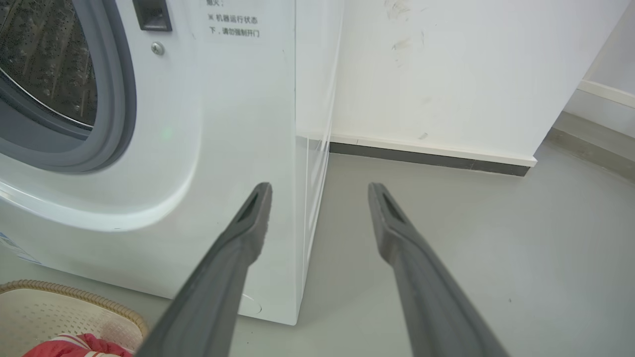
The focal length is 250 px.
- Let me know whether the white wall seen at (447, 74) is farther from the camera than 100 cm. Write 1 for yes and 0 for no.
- 0
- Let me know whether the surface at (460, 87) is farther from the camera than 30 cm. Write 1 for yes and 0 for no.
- 1
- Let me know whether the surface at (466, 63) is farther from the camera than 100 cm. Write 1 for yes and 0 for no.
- 0
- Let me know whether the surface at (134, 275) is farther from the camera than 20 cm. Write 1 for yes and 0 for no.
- 1
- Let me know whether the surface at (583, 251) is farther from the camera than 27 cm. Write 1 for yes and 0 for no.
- 1
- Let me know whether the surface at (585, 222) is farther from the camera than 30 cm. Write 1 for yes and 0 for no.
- 1
